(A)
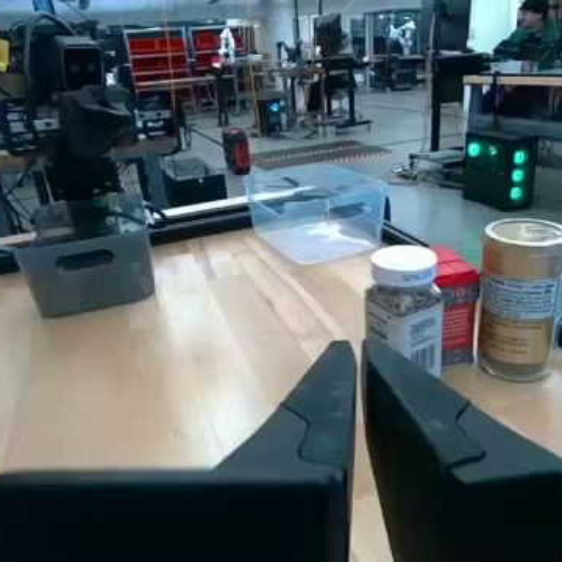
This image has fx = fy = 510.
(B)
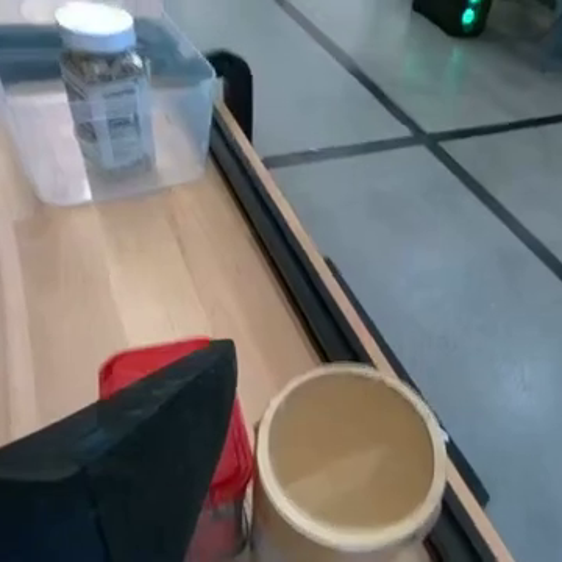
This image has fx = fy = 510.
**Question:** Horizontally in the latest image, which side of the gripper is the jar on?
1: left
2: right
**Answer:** 1

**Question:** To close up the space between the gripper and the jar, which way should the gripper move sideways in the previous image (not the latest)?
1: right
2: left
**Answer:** 1

